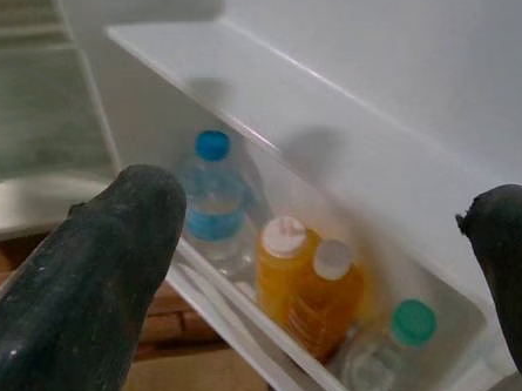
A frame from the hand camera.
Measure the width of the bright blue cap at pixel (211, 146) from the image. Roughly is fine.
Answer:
3 cm.
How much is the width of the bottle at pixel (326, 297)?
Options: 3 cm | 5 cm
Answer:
5 cm
